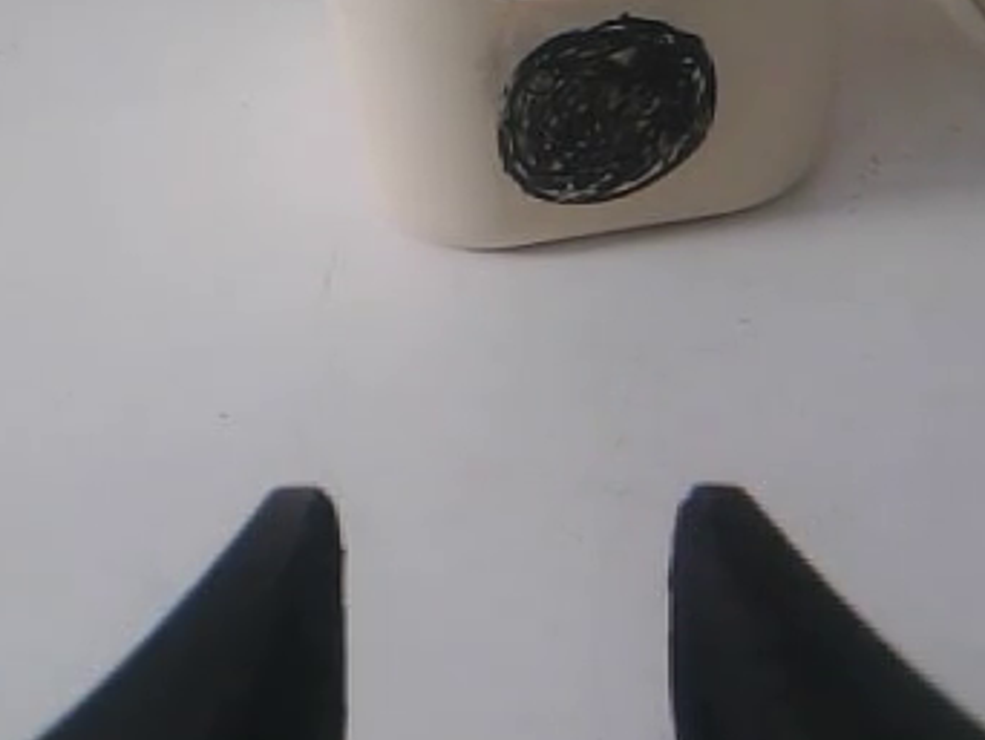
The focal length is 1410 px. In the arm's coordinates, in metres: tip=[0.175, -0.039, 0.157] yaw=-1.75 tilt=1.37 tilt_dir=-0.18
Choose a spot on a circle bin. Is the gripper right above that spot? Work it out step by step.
Circle bin: at (580, 12)
Going straight down, the gripper lands: below the image
Error right in the image ≈ 0.026 m
Error up in the image ≈ 0.323 m
Image right, in the arm's axes = (cos(yaw), sin(yaw)) = (cos(-1.75), sin(-1.75)) = (-0.178, -0.984)
Image up, in the arm's axes = (-sin(yaw), cos(yaw)) = (0.984, -0.178)
Move = error right × image right + error up × image up = 0.026 × (-0.178, -0.984) + 0.323 × (0.984, -0.178) = (0.313, -0.083) m
New position = tip + move = (0.175, -0.039) + (0.313, -0.083) = (0.488, -0.122) m
Distance to move = √(0.313² + (-0.083)²) = 0.324 m
Lined up (within 0.02 m)? 0.324 ≥ 0.02, so no
